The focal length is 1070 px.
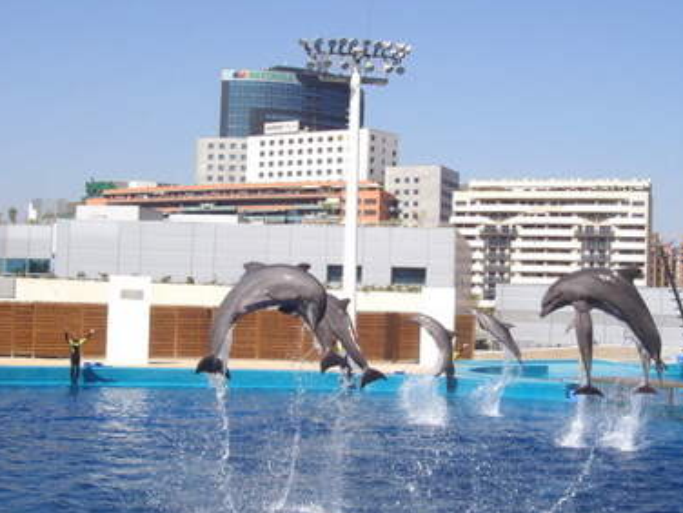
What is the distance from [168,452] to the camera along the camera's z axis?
1995cm

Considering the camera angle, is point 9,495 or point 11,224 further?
point 11,224

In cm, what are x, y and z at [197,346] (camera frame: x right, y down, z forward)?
(-515, 322, 3859)

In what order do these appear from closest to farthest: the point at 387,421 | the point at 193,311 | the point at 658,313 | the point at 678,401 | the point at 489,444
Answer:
the point at 489,444
the point at 387,421
the point at 678,401
the point at 193,311
the point at 658,313

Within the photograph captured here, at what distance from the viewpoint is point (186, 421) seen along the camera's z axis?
24.5 meters

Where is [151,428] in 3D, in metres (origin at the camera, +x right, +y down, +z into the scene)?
(-4.03, 3.66, 23.03)

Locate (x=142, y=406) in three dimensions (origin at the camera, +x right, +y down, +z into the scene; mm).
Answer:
(-4936, 3732, 26915)

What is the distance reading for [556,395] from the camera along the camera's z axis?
32.2 meters

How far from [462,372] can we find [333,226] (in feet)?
70.2

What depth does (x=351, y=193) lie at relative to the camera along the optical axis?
39478 mm

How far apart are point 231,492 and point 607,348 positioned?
41498 millimetres

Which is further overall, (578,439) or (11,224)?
(11,224)

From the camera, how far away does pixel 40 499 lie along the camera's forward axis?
15281mm

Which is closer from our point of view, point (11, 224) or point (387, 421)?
point (387, 421)

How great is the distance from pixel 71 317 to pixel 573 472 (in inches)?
896

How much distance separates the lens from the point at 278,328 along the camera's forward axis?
39.3 metres

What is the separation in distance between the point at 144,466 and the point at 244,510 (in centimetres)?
388

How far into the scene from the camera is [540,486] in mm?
17175

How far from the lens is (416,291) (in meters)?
47.1

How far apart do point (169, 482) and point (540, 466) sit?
6.75 m

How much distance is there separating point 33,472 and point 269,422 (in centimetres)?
815

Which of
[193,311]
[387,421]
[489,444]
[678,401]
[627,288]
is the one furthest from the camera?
[193,311]

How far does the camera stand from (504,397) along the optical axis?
3209 cm
